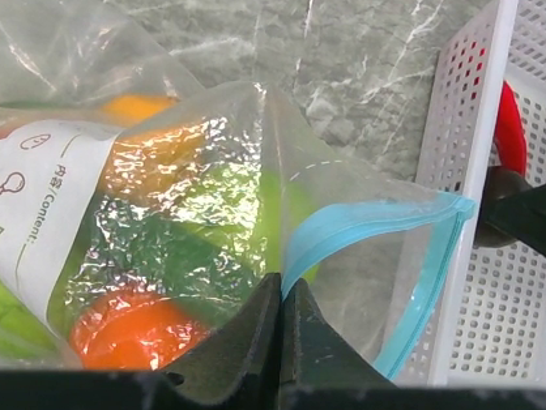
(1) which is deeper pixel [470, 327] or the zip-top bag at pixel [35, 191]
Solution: pixel [470, 327]
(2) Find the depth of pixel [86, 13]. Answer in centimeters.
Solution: around 30.9 centimeters
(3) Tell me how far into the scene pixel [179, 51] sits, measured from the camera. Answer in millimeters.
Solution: around 331 millimeters
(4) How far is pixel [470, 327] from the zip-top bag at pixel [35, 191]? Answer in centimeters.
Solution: around 35.9 centimeters
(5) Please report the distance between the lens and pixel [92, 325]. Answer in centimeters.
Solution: around 21.6 centimeters
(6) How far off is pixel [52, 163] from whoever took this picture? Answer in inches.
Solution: around 8.5 inches
